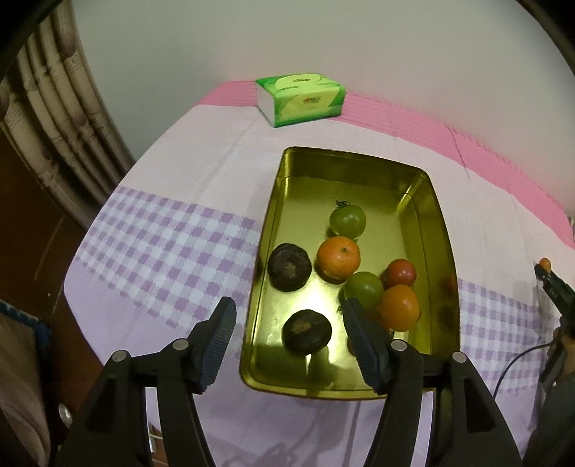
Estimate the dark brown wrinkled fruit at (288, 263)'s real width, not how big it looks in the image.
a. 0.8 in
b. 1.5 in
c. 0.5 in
b.
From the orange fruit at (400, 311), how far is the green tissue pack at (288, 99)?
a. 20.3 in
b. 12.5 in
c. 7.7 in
b.
